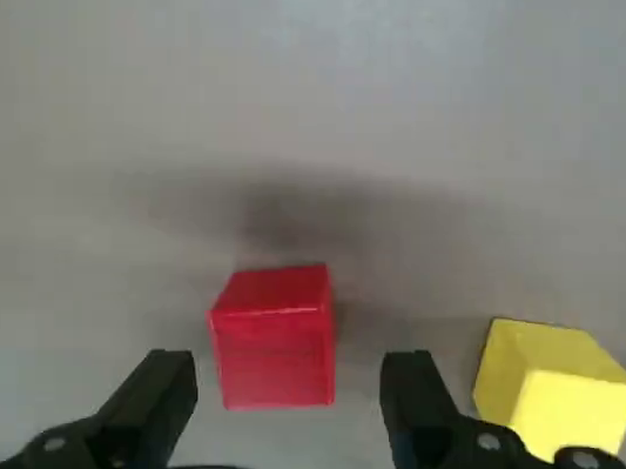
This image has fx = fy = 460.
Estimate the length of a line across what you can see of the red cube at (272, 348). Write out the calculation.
Actual size ≈ 6.4 cm
Edges: (267, 269), (277, 407)
Apparent size = √((277 - 267)² + (407 - 269)²) = 138 px
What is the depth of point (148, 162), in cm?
22.1
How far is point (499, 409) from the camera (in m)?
0.209
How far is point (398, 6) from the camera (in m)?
0.198
